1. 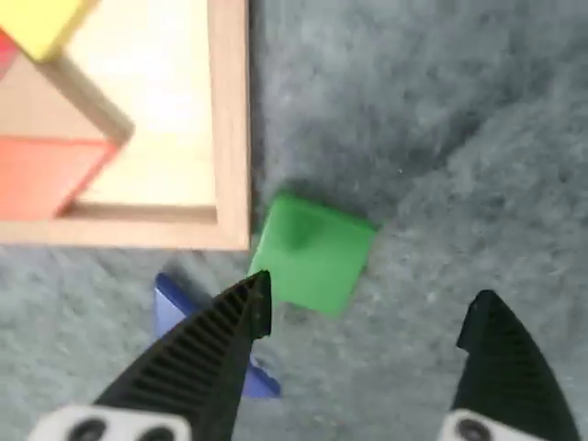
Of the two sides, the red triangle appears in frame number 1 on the left.
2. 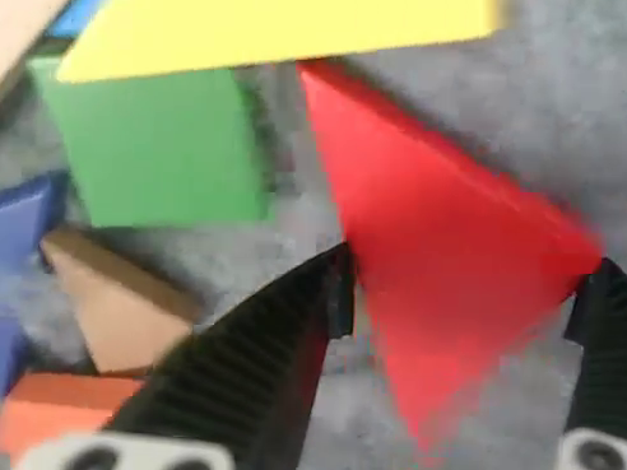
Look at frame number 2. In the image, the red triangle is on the right.
